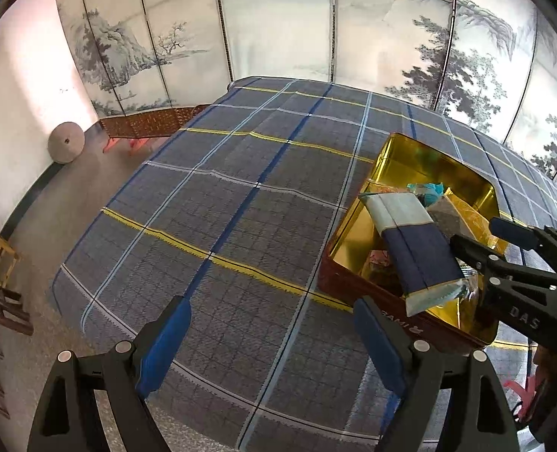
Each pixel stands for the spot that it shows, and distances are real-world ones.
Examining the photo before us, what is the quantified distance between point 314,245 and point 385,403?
0.17m

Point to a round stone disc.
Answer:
(66, 142)

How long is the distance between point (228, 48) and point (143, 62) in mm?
621

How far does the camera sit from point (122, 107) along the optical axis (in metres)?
1.30

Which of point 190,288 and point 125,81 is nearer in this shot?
point 190,288

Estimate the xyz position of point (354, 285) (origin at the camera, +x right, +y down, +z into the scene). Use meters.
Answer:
(0.057, 0.044, 0.163)

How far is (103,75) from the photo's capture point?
105.5 cm

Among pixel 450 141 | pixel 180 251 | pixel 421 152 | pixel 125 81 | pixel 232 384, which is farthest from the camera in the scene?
pixel 125 81

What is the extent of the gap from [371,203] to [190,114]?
4.712 ft

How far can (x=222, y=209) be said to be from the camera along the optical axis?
26.3cm

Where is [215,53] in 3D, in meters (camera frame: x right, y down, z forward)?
(-0.306, -0.869, 0.893)

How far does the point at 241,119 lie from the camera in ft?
1.31

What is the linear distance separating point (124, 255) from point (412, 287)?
286 mm

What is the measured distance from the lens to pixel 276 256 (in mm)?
223

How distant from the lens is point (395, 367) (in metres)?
0.06

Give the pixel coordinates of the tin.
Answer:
(386,307)

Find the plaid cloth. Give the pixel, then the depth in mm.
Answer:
(236, 205), 266 mm

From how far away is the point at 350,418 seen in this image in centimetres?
12.8

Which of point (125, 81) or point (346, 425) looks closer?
point (346, 425)

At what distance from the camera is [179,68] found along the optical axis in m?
1.00
